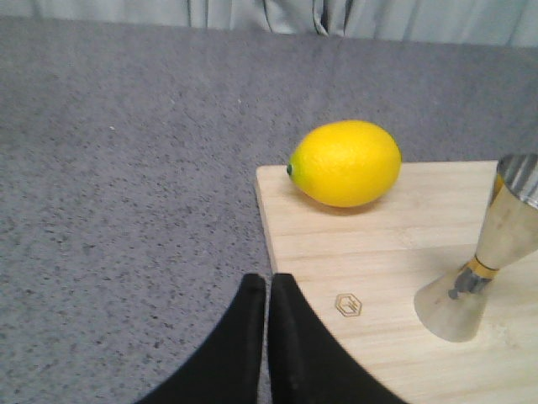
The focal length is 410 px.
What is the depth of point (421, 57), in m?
0.620
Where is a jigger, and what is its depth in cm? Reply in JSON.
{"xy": [450, 303], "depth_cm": 25.1}
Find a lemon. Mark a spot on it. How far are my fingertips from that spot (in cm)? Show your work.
Where the fingertips would meet: pixel (268, 302), depth ≈ 11.6 cm
Lemon: pixel (345, 164), depth ≈ 29.0 cm
Ahead = object depth − fingertip depth = 29.0 − 11.6 = 17.4 cm
Right of the fingertips ≈ 5.3 cm
Down from the fingertips ≈ -4.7 cm
Straight-line distance = √(ahead² + right² + down²) = √(17.4² + 5.3² + (-4.7)²) = 18.8 cm
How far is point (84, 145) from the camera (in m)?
0.377
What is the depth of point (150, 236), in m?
0.311
